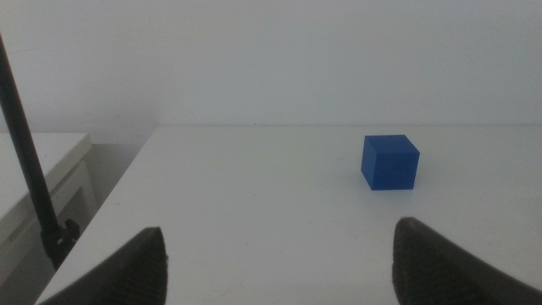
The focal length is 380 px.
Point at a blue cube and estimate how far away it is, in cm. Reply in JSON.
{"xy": [389, 163], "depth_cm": 44.6}
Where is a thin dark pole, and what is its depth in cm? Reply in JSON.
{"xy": [30, 169], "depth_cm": 43.2}
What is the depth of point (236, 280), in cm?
34.1
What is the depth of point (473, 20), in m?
0.566
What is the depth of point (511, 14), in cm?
56.1
